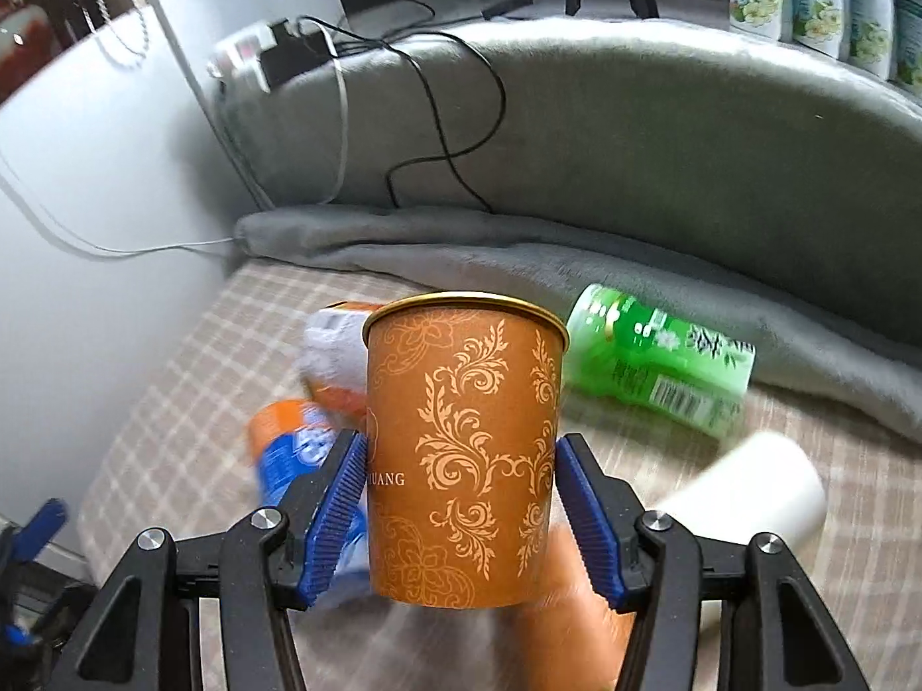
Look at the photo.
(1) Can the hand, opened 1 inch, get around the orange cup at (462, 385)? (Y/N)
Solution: N.
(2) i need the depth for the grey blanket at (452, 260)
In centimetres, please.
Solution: 33.3 centimetres, roughly.
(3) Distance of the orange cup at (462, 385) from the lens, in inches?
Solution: About 4.1 inches from the camera.
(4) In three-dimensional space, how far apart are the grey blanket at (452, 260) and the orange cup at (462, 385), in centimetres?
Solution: I get 24.2 centimetres.
